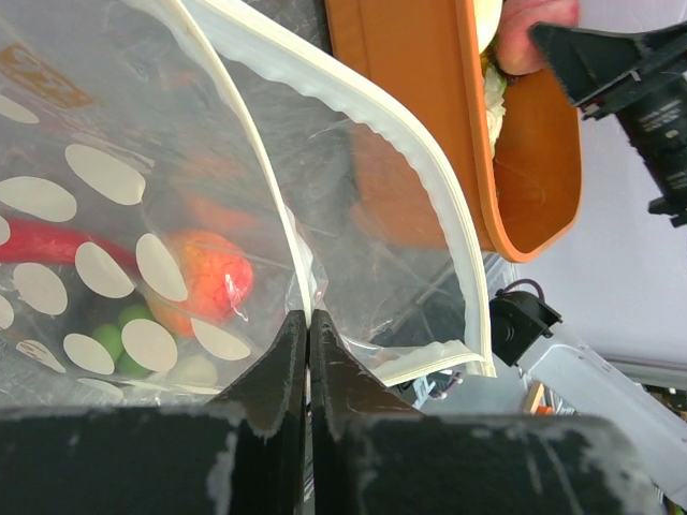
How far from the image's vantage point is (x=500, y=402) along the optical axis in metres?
0.816

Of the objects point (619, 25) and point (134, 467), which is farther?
point (619, 25)

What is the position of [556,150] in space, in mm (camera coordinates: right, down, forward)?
(263, -132, 591)

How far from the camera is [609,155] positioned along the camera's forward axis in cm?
69.7

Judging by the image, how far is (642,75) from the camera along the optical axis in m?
0.387

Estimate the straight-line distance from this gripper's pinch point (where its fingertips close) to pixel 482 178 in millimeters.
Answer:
289

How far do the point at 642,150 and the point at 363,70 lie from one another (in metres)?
0.259

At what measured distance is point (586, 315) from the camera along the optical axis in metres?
0.833

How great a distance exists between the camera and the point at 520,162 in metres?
0.617

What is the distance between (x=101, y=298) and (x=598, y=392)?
476 mm

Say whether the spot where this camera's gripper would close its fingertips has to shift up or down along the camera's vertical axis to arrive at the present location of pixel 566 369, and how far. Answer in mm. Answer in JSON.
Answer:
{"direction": "down", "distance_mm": 100}

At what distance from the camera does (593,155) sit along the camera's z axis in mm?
709

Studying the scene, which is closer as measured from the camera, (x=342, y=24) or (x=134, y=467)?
(x=134, y=467)

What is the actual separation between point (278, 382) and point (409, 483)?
5.8cm

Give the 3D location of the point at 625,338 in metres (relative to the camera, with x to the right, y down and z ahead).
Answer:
(0.477, 0.138, 0.813)

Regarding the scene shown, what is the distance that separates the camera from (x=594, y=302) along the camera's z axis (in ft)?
2.666

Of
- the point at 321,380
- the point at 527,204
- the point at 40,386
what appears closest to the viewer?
the point at 321,380

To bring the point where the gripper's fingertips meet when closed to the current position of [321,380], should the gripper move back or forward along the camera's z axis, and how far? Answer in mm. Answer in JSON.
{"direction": "back", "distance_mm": 61}

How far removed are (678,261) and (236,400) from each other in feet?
2.680

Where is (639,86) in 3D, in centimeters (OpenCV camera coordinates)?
(23.9, -13.9, 38.9)

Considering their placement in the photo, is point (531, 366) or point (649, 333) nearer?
point (531, 366)

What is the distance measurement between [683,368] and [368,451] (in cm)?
93.8

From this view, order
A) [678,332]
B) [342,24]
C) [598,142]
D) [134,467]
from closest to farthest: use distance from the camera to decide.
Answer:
[134,467], [342,24], [598,142], [678,332]

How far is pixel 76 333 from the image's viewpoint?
28.0 centimetres

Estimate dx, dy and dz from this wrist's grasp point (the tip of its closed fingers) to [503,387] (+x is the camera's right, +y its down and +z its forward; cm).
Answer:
(29.0, 20.9, 67.8)

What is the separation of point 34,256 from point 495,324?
0.457 m

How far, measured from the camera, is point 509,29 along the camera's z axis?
0.482 meters
